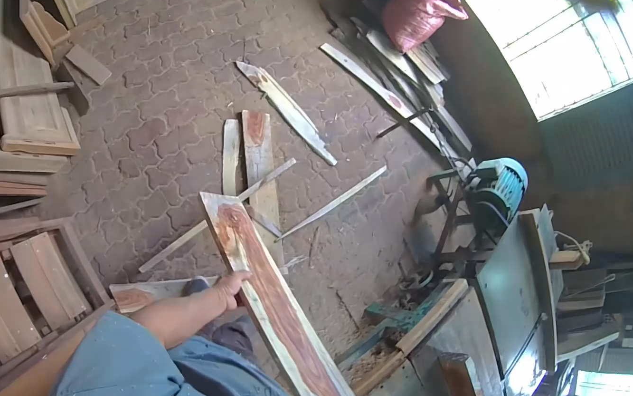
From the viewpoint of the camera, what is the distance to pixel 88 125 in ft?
3.70

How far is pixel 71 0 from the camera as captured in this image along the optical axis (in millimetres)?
950

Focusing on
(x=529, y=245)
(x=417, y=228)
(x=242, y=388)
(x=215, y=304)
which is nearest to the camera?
(x=242, y=388)

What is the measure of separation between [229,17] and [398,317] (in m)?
1.92

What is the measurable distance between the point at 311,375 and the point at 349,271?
3.289 ft

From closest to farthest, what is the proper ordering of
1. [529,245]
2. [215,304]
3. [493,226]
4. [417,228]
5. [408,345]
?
[215,304] → [408,345] → [529,245] → [493,226] → [417,228]

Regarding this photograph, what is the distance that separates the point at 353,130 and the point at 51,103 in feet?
5.52

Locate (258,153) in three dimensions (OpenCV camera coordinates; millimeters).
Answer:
(-287, -222, 1419)

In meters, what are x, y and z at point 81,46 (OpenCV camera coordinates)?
(-1.324, -0.878, 1.108)

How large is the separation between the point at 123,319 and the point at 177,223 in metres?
1.03

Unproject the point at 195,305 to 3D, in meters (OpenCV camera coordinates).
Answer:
(-0.219, 0.202, 0.484)

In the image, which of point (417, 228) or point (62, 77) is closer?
point (62, 77)

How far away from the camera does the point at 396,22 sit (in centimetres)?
160.8

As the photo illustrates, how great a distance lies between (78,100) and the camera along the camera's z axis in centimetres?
109.0

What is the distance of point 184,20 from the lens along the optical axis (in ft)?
4.53

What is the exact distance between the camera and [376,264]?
164.8cm

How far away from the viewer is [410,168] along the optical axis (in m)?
1.88

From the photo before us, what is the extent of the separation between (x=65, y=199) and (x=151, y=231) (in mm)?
503

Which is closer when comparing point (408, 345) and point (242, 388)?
point (242, 388)

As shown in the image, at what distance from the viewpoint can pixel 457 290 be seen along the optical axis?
783 mm

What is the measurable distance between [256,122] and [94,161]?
86.0cm

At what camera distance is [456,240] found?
1968mm

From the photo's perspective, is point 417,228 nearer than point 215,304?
No
